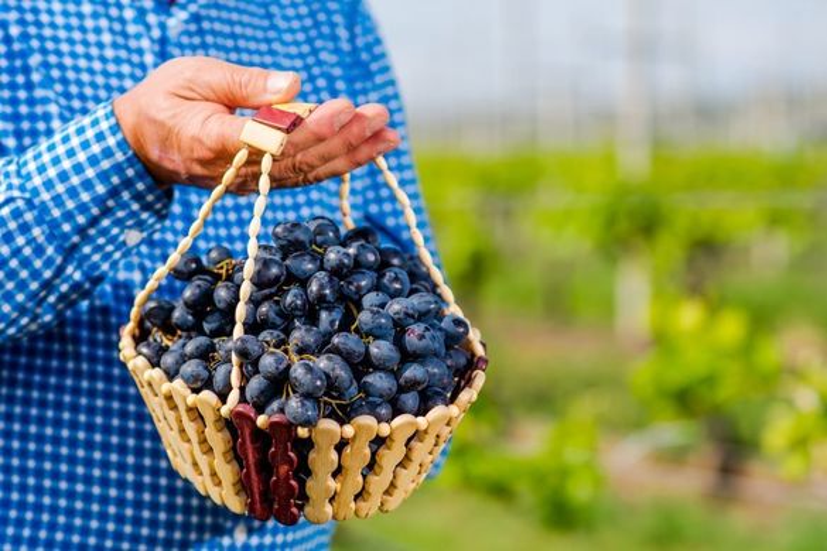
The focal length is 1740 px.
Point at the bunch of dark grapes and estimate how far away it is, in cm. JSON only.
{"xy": [313, 328], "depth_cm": 101.4}
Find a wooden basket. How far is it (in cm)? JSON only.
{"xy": [273, 442], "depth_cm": 100.0}
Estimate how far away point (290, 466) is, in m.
1.01
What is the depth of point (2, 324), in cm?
110.8
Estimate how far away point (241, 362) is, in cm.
101.1
